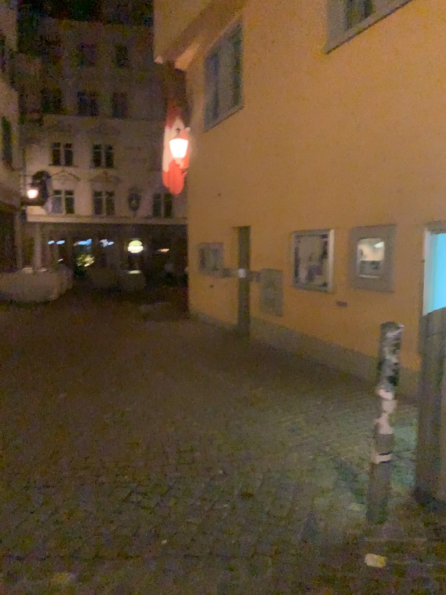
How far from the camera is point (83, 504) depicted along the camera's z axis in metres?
3.06

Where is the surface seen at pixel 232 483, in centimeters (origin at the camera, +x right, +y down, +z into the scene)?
(7, 128, 331)

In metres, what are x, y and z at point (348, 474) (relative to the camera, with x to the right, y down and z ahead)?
(0.88, 1.27, 3.44)

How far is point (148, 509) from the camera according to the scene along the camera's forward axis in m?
3.00

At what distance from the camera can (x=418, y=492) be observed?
2.99 meters

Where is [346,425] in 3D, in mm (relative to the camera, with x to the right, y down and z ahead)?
(1100, 1191, 4402)

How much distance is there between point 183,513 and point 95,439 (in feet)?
4.66

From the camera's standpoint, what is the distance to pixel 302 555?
2.53 m

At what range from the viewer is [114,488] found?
3.27 meters

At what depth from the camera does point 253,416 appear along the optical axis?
15.4 feet

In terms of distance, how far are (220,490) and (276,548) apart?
690 millimetres

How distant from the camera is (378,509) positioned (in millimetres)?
2977

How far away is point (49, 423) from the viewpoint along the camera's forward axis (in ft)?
14.6

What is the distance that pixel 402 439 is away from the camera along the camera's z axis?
3621mm
